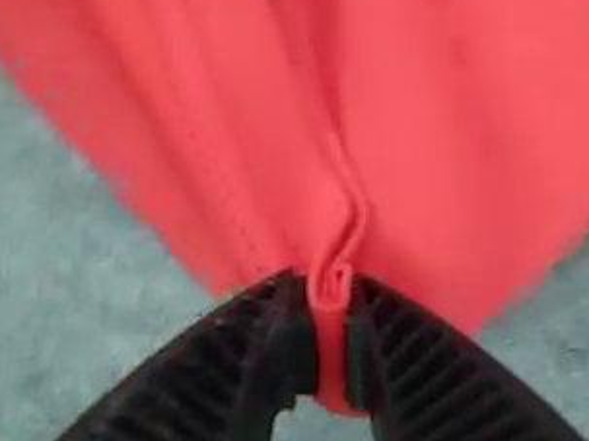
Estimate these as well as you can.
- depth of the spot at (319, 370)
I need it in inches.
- I'd estimate 5.2 inches.
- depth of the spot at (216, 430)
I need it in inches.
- I'd estimate 4.0 inches.
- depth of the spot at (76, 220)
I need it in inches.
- I'd estimate 7.7 inches.
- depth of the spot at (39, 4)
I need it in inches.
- I'd estimate 6.6 inches.
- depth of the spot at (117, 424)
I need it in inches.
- I'd estimate 4.0 inches.
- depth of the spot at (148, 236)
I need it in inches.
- I'd estimate 7.7 inches.
